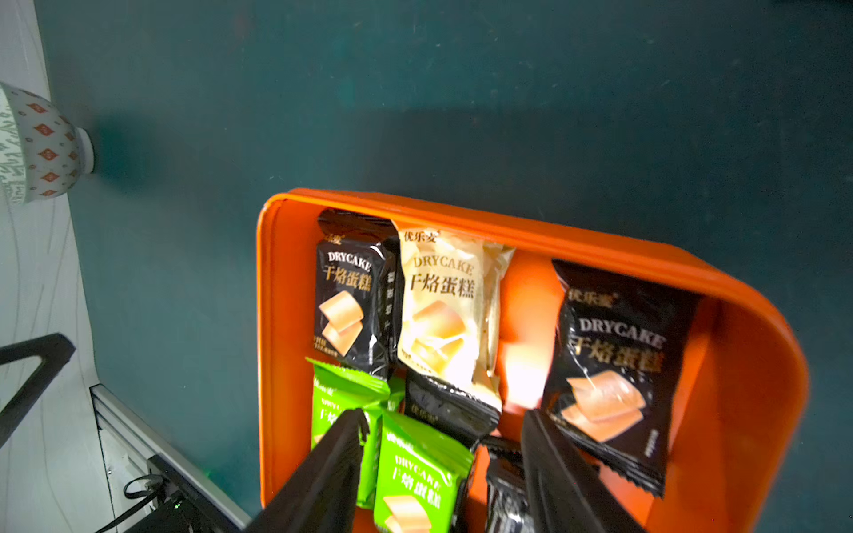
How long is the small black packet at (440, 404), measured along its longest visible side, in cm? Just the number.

4.7

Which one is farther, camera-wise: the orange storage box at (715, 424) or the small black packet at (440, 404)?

small black packet

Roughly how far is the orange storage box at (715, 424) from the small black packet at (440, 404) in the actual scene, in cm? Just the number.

10.6

